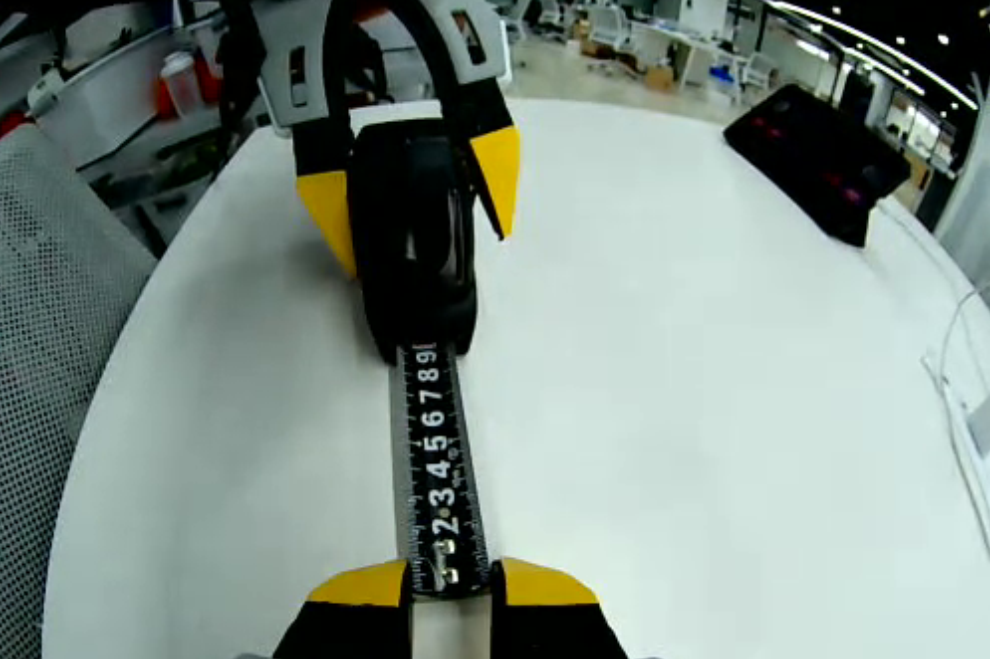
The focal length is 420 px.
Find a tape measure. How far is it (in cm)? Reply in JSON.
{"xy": [441, 522], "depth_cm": 12.6}
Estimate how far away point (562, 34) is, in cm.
360.5
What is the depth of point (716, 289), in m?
0.21
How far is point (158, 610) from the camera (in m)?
0.11
